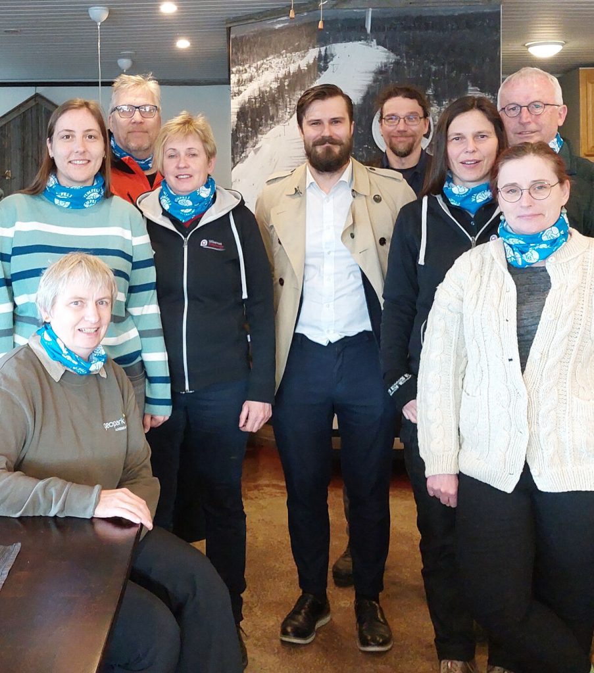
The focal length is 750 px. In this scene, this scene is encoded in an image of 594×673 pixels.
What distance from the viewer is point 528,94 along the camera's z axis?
2.33 m

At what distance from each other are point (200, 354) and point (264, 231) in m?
0.51

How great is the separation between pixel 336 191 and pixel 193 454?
944 mm

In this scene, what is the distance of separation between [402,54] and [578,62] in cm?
273

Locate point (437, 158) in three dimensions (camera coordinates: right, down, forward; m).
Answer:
(0.40, -0.50, 2.12)

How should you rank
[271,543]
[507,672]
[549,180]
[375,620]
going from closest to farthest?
[549,180], [507,672], [375,620], [271,543]

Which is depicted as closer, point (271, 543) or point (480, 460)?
point (480, 460)

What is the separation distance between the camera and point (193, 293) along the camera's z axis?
87.2 inches

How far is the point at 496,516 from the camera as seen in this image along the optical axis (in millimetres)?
1752

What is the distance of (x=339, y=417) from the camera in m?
2.41

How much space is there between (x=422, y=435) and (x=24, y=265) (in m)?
1.14

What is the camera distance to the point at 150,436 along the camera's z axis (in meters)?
2.27

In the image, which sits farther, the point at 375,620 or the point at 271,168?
the point at 271,168

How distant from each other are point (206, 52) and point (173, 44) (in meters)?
0.36

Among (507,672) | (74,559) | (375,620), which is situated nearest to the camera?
(74,559)

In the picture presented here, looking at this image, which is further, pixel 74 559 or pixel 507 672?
pixel 507 672

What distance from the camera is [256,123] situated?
4.90 m

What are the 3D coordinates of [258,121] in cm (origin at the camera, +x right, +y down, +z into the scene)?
(-25, -141, 490)

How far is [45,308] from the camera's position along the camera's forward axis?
1.74m

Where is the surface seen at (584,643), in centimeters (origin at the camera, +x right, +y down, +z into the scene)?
(69, 74, 181)

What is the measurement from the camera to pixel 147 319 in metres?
2.15

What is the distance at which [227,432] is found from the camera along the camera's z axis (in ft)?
7.45

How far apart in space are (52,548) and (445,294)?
1.07m
